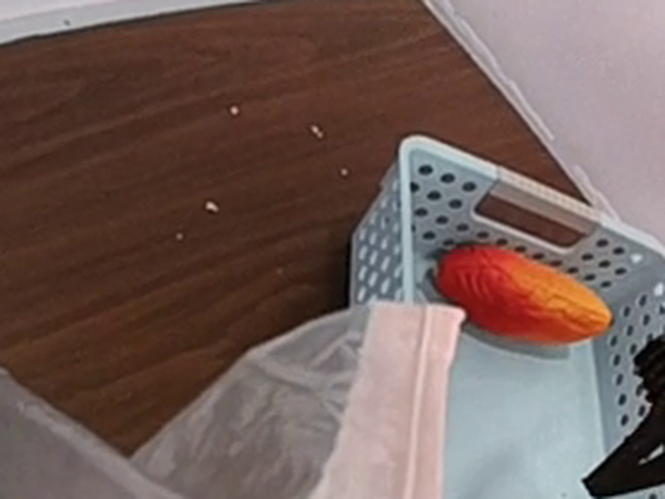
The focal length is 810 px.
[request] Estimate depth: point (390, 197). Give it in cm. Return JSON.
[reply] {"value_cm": 43.5}
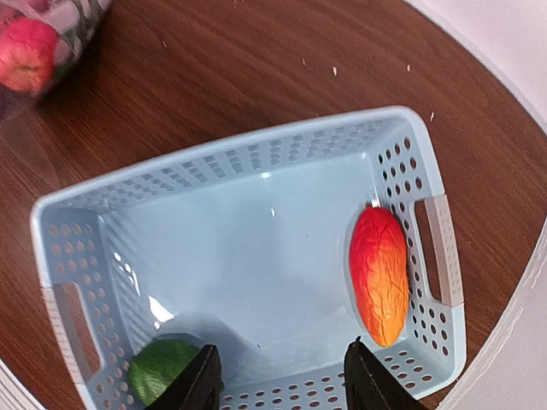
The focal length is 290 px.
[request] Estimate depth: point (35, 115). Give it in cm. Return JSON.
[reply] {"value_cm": 25.0}
